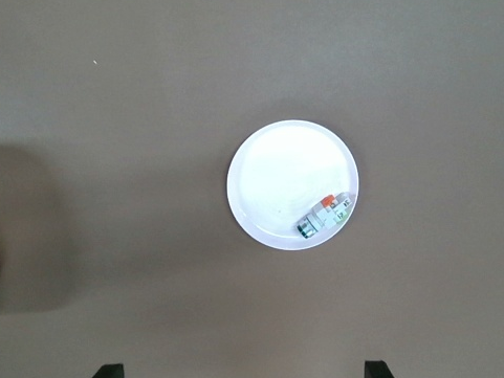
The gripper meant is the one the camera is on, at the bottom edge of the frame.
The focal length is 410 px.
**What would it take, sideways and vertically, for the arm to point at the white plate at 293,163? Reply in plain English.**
To face the white plate at 293,163 head-on, the hand should translate 46 mm to the right and 94 mm up.

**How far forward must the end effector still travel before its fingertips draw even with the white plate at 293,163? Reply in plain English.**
The fingertips would draw even with the white plate at 293,163 after a forward move of 422 mm.

